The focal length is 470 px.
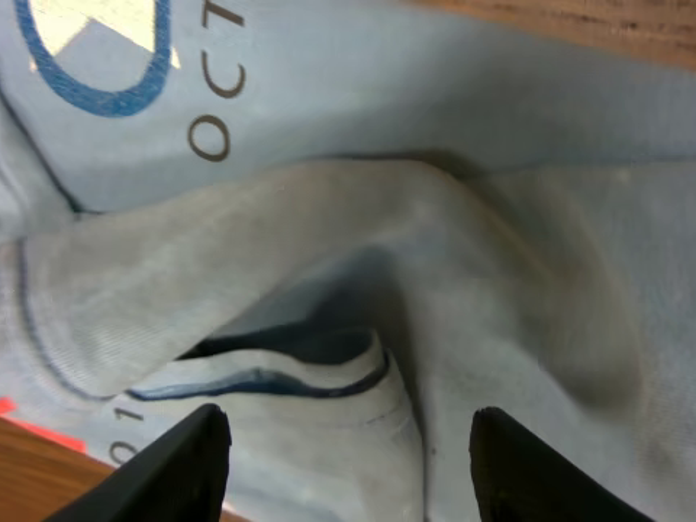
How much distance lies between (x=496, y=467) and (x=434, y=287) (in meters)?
0.062

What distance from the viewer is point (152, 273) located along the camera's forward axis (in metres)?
0.125

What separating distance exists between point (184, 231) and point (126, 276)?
19 millimetres

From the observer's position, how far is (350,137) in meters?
0.136

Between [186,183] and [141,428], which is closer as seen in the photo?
[186,183]

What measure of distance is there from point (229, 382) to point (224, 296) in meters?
0.040

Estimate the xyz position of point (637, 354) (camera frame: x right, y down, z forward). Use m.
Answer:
(0.080, 0.026, 0.128)

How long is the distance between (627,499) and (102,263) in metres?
0.166

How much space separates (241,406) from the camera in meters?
0.152

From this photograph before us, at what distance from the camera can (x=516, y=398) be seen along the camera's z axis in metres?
0.141

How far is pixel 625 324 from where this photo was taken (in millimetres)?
127

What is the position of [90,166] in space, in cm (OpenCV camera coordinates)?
(-9.0, -3.3, 16.4)

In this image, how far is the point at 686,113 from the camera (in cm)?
11.2

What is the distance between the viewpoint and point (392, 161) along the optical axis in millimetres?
131

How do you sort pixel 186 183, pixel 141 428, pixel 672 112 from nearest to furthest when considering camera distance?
pixel 672 112
pixel 186 183
pixel 141 428

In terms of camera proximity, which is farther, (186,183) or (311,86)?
(186,183)

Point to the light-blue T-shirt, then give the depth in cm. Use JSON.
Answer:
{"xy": [325, 248], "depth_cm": 12.9}

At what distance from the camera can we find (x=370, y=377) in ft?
0.465
